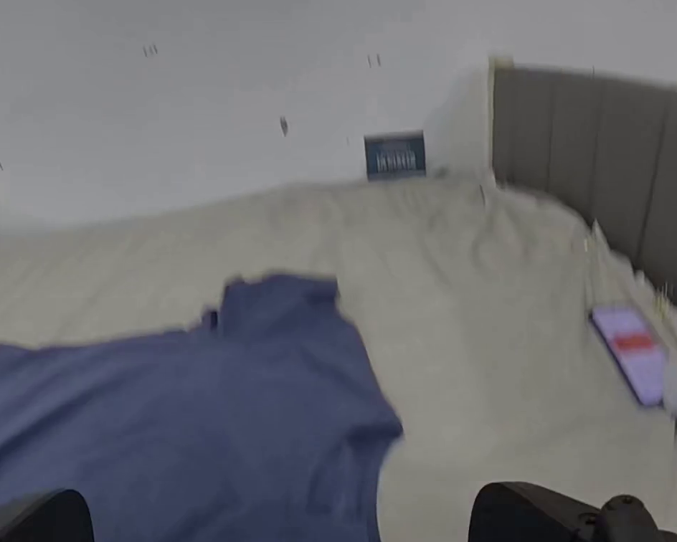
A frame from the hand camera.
Is point (440, 515) located more distant from the camera compared to point (232, 188)?
No
Estimate depth: point (262, 112). I need it in mm. No need to be exact.
1078 mm
Quick one: depth of point (28, 136), in mm? No need to be exact.
996 mm
Report the depth value at point (145, 189). I need it in mm. No need to be exact.
1130 mm
Compute the norm of the vector from point (145, 189) to point (440, 515). I need it in mm. No need to be exact.
1163 mm
Estimate the camera's range to point (478, 254). I need it in mm. No need to be exact.
656 mm
Camera-to-point (67, 306) range, in mm? No need to be exact.
618 mm
How distant is point (67, 306) from point (262, 112), in mm? No need to be exact.
737 mm
